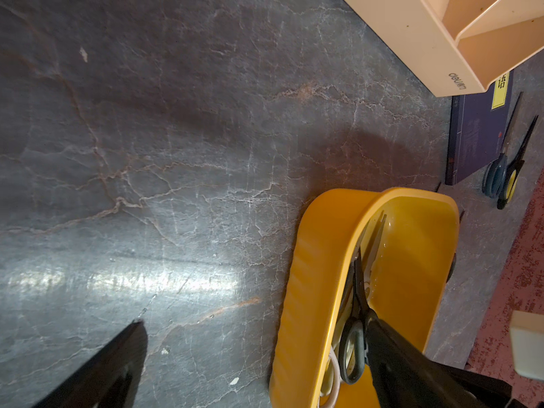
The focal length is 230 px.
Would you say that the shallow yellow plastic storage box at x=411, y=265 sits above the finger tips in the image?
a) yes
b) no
a
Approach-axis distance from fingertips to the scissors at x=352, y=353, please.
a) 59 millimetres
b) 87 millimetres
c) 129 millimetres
b
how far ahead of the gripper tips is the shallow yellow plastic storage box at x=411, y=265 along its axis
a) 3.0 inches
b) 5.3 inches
b
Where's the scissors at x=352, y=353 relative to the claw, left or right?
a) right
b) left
a
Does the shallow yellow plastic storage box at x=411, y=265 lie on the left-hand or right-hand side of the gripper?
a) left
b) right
b
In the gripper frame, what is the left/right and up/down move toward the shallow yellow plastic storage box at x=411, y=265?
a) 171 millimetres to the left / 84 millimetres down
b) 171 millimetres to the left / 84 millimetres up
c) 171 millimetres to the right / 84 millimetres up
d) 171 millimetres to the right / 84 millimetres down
d
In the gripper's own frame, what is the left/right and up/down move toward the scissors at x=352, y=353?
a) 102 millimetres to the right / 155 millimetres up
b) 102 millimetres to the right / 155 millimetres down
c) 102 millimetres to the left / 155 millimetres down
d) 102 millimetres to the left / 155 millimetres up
b
